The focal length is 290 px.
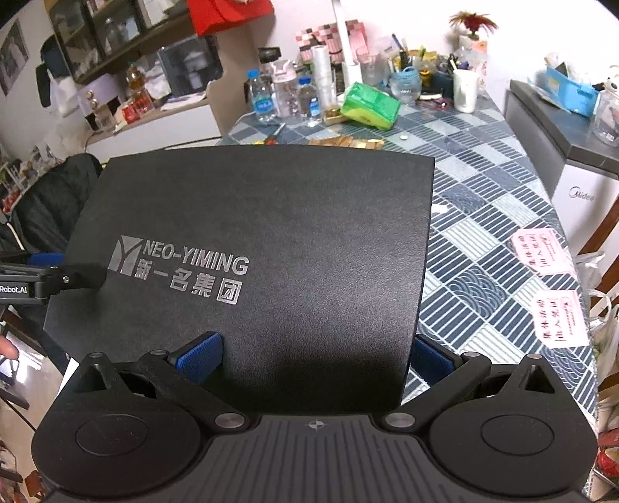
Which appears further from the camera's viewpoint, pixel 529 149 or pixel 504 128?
pixel 529 149

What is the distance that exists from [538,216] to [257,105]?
2.614 ft

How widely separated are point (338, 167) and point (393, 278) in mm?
73

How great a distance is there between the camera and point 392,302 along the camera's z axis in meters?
0.130

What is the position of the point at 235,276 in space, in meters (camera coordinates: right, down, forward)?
(-0.043, 0.006, 0.150)

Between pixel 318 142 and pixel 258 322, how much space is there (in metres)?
0.548

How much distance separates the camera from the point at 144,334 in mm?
150

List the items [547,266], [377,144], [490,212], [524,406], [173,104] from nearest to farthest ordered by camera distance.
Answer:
[524,406]
[547,266]
[490,212]
[377,144]
[173,104]

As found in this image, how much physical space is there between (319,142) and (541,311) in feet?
1.750

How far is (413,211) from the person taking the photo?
0.473 ft

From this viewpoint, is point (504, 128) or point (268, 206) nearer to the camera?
point (268, 206)

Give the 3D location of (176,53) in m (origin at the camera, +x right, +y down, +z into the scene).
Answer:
(-0.521, -0.795, 0.769)

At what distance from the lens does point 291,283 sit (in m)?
0.143

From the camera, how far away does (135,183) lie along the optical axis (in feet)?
0.695

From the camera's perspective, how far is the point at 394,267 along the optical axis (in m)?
0.136

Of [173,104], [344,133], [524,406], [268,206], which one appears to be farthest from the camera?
[173,104]

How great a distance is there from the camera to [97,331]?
15.9cm

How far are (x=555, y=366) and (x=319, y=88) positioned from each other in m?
0.813

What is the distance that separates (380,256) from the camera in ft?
0.455

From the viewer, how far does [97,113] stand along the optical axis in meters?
0.923

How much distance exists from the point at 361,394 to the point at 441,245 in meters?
0.356

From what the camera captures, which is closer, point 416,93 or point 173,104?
point 416,93

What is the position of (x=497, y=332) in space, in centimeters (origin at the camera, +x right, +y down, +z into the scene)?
(23.5, 8.6, 31.7)
